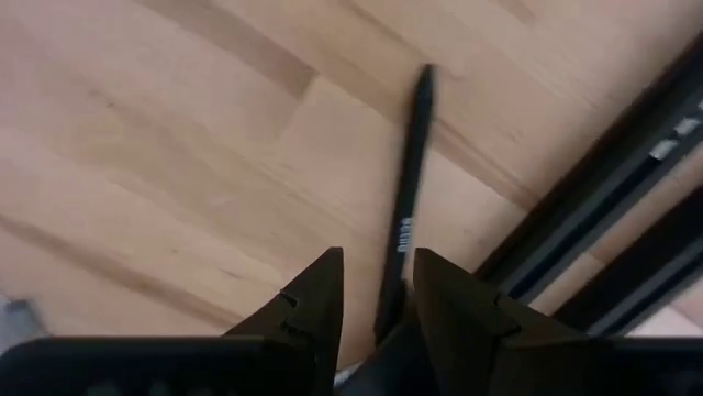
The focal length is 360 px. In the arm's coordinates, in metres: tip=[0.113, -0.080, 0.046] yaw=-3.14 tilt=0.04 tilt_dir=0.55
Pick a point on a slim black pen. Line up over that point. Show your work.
Slim black pen: pixel (404, 237)
Where the gripper would land: (375, 192)
Offset right in the image ≈ 0.015 m
Offset up in the image ≈ -0.021 m
Image right, in the arm's axes = (cos(yaw), sin(yaw)) = (cos(-3.14), sin(-3.14)) = (-1.000, -0.002)
Image up, in the arm's axes = (-sin(yaw), cos(yaw)) = (0.002, -1.000)
Move = offset right × image right + offset up × image up = 0.015 × (-1.000, -0.002) + (-0.021) × (0.002, -1.000) = (-0.015, 0.021) m
New position = tip + move = (0.113, -0.080) + (-0.015, 0.021) = (0.098, -0.059) m
Length of the move = √((-0.015)² + 0.021²) = 0.026 m
Lined up already (within 0.02 m)? 0.026 ≥ 0.02, so no
